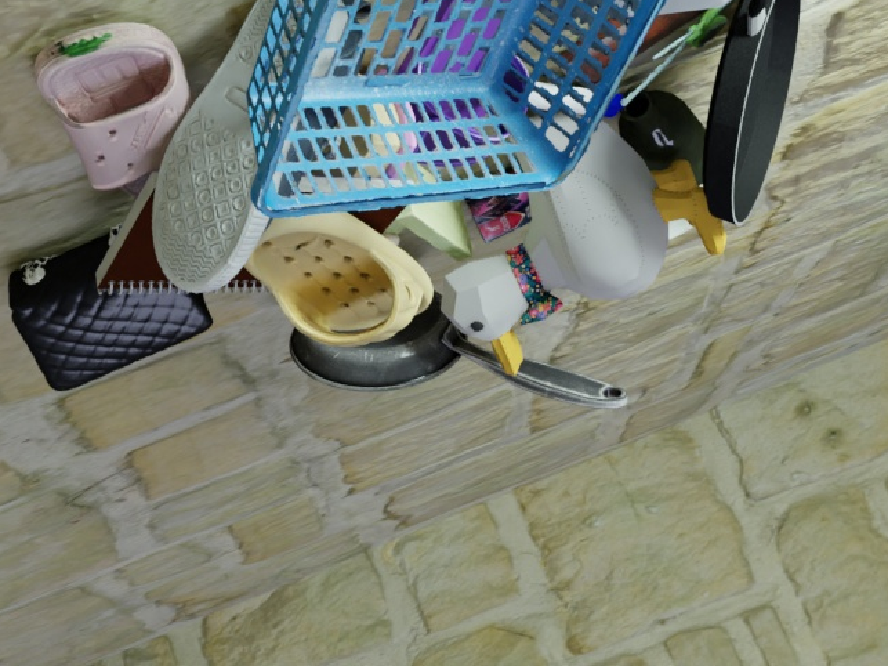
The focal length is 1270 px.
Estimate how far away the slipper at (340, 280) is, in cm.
100.3
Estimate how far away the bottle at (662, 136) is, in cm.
125.4
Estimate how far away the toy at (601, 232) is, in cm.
118.9
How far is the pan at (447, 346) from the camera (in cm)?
129.7
